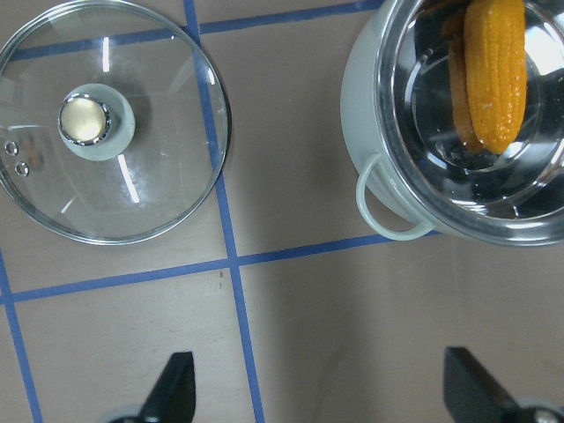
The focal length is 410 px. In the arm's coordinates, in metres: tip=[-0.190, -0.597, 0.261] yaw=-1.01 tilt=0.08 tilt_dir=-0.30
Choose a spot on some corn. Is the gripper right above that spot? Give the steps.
Corn: at (494, 22)
Where the gripper would land: (283, 251)
Error right in the image ≈ 0.172 m
Error up in the image ≈ 0.199 m
Image right, in the arm's axes = (cos(yaw), sin(yaw)) = (cos(-1.01), sin(-1.01)) = (0.532, -0.847)
Image up, in the arm's axes = (-sin(yaw), cos(yaw)) = (0.847, 0.532)
Move = error right × image right + error up × image up = 0.172 × (0.532, -0.847) + 0.199 × (0.847, 0.532) = (0.260, -0.040) m
Target = tip + move = (-0.190, -0.597) + (0.260, -0.040) = (0.070, -0.637) m
Length of the move = √(0.260² + (-0.040)²) = 0.263 m
Lined up (within 0.02 m)? 0.263 ≥ 0.02, so no
